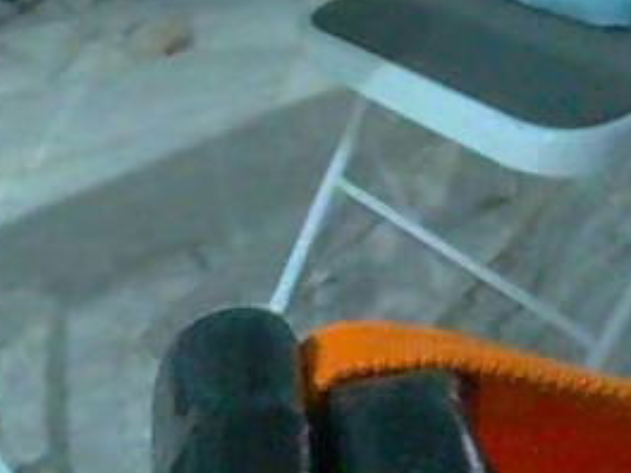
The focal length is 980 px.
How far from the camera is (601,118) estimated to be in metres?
0.82

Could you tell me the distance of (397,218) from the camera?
1.12 metres

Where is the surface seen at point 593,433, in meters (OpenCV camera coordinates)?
(0.027, 0.019, 0.093)

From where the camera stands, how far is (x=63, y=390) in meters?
1.14

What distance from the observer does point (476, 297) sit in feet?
4.13

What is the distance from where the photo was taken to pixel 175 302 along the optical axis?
127.0 cm

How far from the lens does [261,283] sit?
1.29 metres

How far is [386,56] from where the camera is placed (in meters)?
0.92

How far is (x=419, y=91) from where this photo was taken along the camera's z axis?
887 mm

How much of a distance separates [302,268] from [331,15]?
0.34 m

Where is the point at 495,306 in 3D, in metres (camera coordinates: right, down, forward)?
(0.227, 0.091, 1.245)

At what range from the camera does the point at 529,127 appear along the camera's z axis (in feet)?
2.66

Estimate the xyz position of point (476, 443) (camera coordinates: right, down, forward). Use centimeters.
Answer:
(1.2, 1.6, 7.4)
